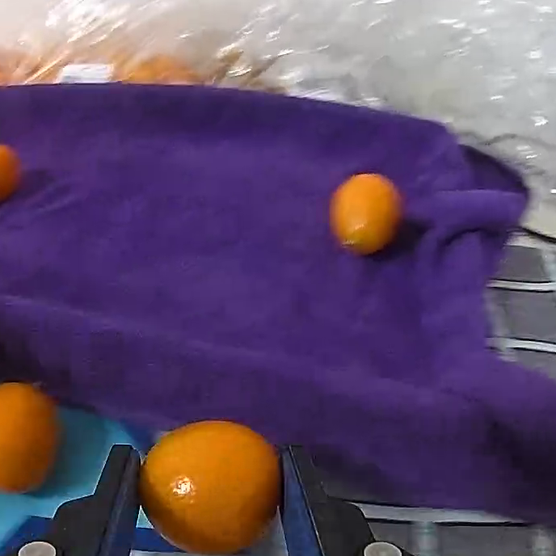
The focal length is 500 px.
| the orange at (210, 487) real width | 3.1 centimeters |
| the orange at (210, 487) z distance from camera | 9.7 centimeters |
